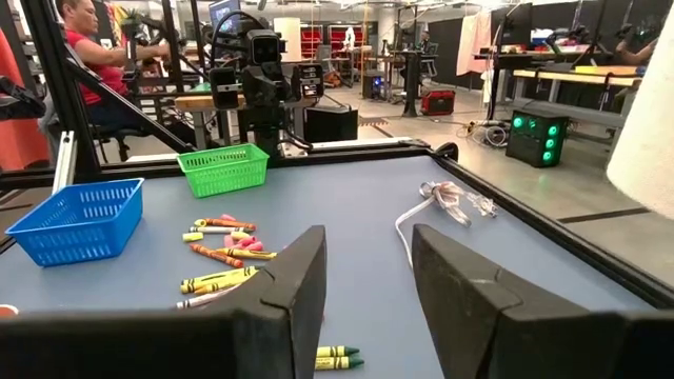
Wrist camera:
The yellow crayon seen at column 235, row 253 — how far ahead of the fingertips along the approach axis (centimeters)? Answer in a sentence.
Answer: That'd be 27.3 cm.
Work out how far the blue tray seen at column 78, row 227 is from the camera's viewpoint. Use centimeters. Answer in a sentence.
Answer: The depth is 39.7 cm.
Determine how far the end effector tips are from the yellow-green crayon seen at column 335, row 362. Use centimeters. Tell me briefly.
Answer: About 20.9 cm straight-line.
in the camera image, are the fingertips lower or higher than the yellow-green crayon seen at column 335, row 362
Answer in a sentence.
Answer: The fingertips are higher in the camera image.
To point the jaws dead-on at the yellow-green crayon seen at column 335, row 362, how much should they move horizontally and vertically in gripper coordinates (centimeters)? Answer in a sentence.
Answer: Move 1.3 cm left and 17.4 cm down.
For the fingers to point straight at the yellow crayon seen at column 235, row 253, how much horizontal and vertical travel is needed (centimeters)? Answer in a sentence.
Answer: I'd say 13.8 cm left and 16.9 cm down.
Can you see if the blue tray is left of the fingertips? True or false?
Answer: true
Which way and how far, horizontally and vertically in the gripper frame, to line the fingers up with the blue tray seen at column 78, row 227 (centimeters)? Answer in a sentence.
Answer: It's 31.3 cm left and 12.8 cm down.
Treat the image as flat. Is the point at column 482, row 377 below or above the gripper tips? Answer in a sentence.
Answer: In the image, the point at column 482, row 377 is below the gripper tips.
